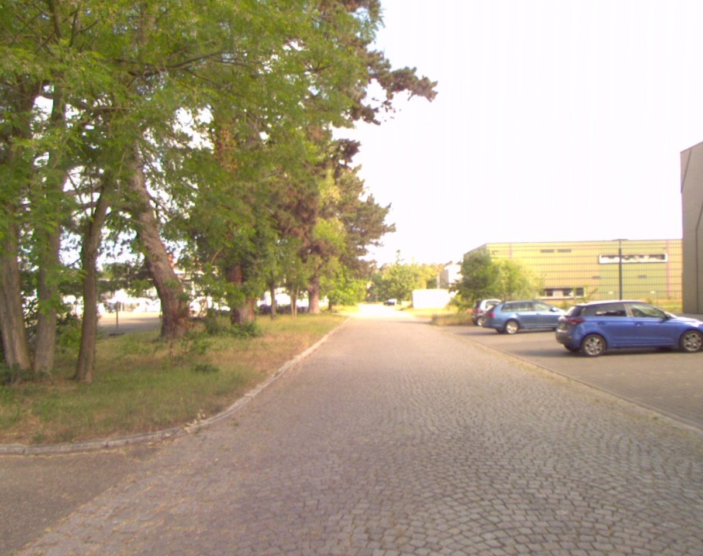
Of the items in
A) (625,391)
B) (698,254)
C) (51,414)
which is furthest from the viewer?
(698,254)

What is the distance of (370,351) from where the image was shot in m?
17.5

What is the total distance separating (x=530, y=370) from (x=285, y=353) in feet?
21.8

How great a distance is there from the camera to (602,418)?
753cm

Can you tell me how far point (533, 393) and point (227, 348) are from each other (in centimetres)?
831

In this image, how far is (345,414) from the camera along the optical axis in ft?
25.8

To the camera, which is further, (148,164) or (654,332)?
(654,332)

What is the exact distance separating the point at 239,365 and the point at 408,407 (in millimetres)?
5874

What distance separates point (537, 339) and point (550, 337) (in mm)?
927

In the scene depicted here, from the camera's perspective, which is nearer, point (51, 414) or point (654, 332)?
point (51, 414)

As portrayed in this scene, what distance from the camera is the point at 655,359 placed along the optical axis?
548 inches

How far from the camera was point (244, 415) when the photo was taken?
826 centimetres

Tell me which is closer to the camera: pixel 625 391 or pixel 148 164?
pixel 148 164

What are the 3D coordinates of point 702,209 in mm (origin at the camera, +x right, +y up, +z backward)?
(20216, 3880, -30245)

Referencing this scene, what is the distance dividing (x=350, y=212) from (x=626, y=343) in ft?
91.8

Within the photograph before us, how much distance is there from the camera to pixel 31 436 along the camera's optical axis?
21.0ft

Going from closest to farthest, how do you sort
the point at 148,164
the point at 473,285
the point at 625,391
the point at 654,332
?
the point at 148,164 → the point at 625,391 → the point at 654,332 → the point at 473,285

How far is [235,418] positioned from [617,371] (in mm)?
8862

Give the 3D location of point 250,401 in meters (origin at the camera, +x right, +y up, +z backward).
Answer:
(-1.71, -2.12, -9.06)

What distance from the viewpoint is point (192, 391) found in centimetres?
879

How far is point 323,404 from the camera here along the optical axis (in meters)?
8.78

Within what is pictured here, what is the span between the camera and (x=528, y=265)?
71573 mm

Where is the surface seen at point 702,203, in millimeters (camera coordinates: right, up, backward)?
(20212, 4219, -30243)
